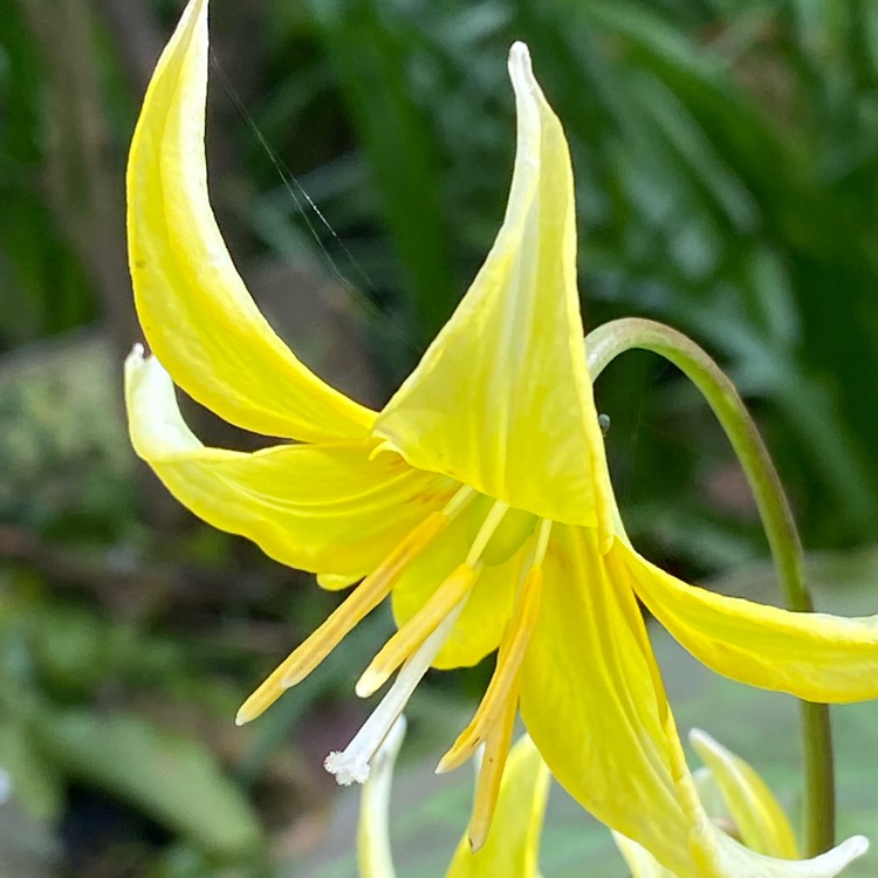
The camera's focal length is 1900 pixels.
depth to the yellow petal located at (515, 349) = 6 inches
